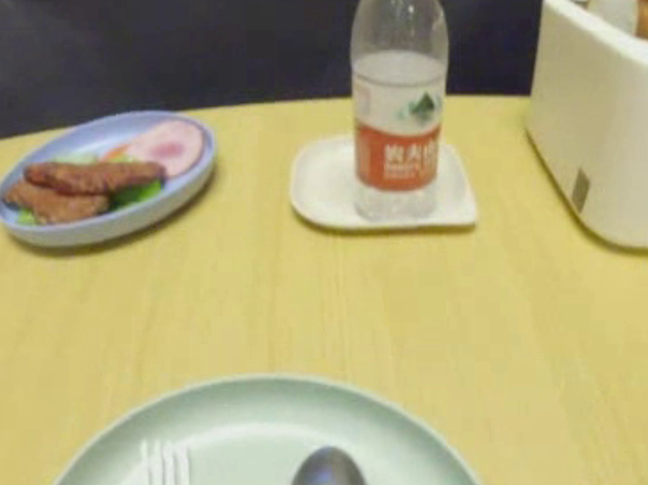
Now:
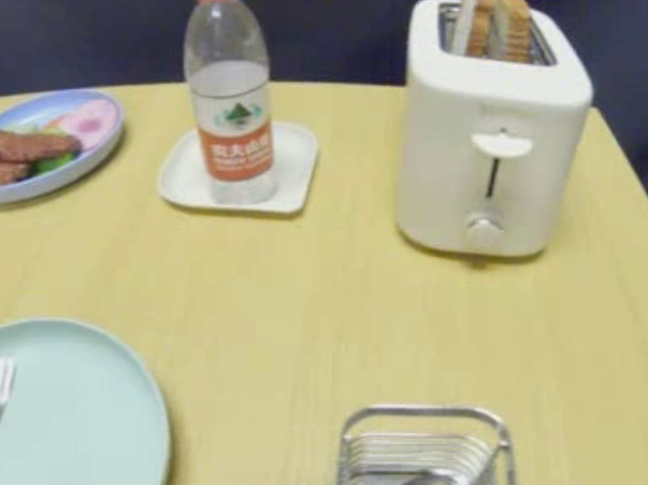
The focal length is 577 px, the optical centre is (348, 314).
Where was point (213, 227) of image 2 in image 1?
[376, 248]
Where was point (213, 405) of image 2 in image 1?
[495, 448]
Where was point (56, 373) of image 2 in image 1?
[264, 444]
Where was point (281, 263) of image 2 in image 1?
[483, 278]
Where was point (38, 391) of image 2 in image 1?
[246, 471]
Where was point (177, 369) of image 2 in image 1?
[429, 414]
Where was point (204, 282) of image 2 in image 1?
[406, 309]
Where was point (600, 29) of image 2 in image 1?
out of view
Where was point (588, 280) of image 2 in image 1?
out of view
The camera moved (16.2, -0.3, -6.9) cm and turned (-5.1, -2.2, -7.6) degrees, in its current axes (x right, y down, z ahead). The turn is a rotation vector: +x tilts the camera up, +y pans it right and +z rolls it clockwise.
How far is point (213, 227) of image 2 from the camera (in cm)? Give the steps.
Same point in image 1: (376, 248)
Lens distortion: too large to triangulate
Estimated depth: about 47.1 cm
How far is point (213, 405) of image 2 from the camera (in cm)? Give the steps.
Same point in image 1: (495, 448)
Lens distortion: too large to triangulate
Estimated depth: about 35.4 cm
